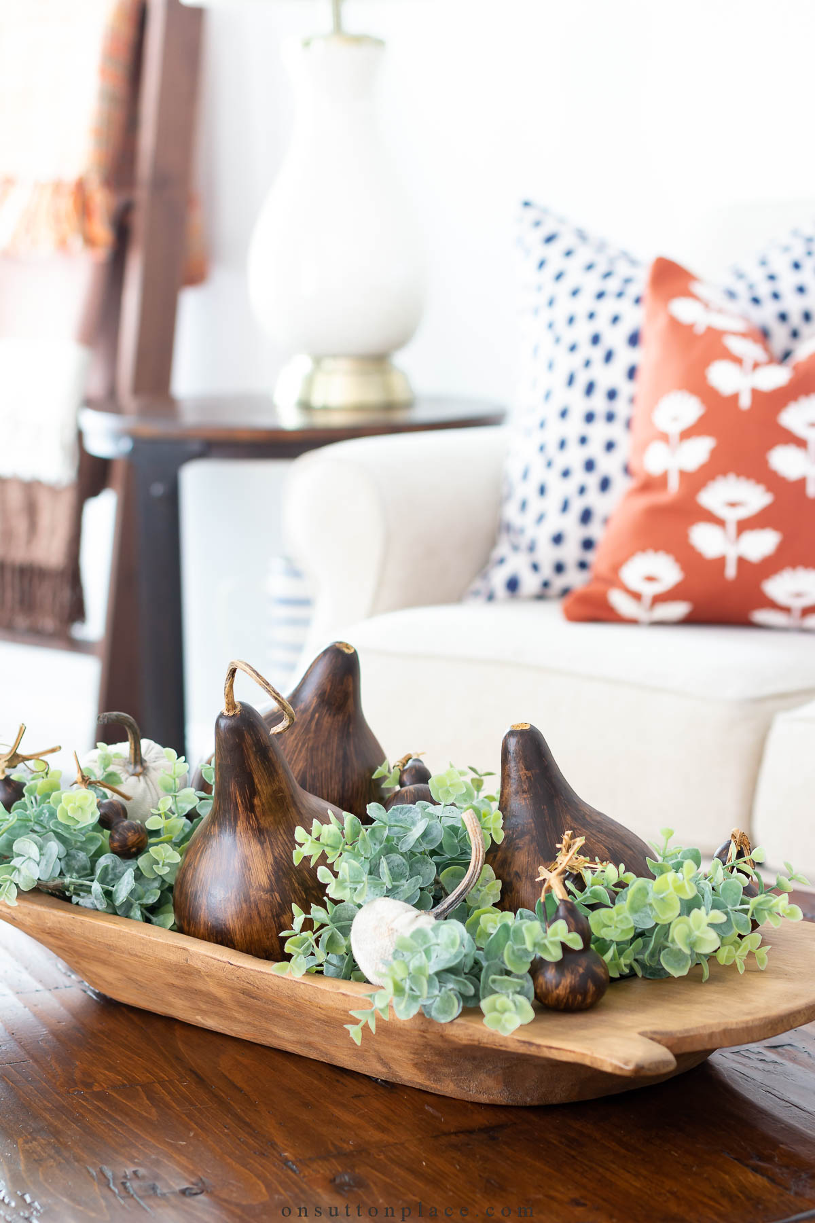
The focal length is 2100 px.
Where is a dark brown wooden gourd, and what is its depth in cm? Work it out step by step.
Position in the image: (249, 836)
Endpoints: (240, 950), (261, 677)
Size in the image = √((261 − 240)² + (950 − 677)²) = 274 px
Real size ≈ 17.1 cm
Depth = focal length × real size ÷ size in the image = 2100 × 17.1 ÷ 274 = 131.1 cm
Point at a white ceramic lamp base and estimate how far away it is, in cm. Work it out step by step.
Position in the image: (336, 240)
Endpoints: (333, 34), (340, 409)
Size in the image = √((340 − 333)² + (409 − 34)²) = 375 px
Real size ≈ 49.1 cm
Depth = focal length × real size ÷ size in the image = 2100 × 49.1 ÷ 375 = 275.0 cm
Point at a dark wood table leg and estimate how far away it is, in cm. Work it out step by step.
Position in the image: (161, 587)
Endpoints: (159, 443), (166, 746)
Size in the image = √((166 − 159)² + (746 − 443)²) = 303 px
Real size ≈ 37.0 cm
Depth = focal length × real size ÷ size in the image = 2100 × 37.0 ÷ 303 = 256.4 cm
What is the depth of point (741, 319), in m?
2.233
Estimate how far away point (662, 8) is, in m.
2.868
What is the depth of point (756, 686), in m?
1.961
